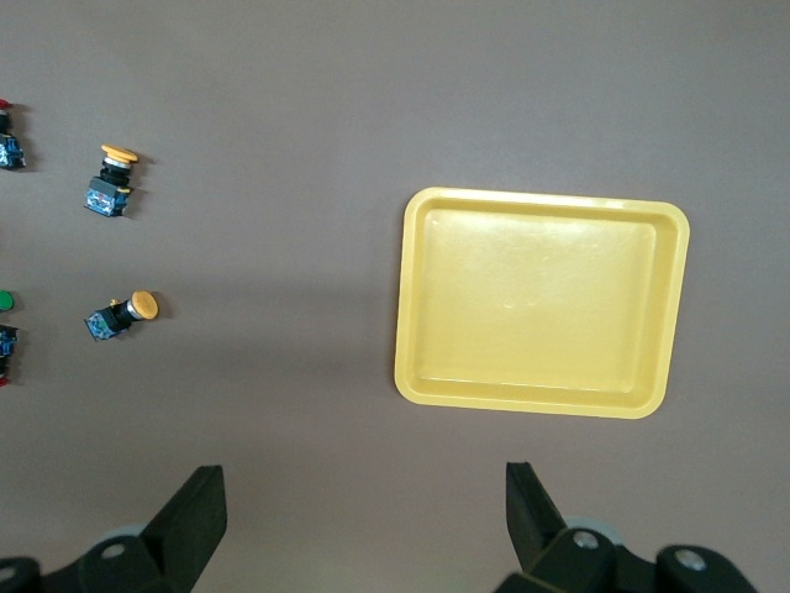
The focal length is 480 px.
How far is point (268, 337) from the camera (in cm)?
61.6
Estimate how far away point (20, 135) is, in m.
0.588
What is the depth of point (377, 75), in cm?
56.3
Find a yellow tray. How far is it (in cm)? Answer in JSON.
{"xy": [538, 308], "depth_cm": 59.8}
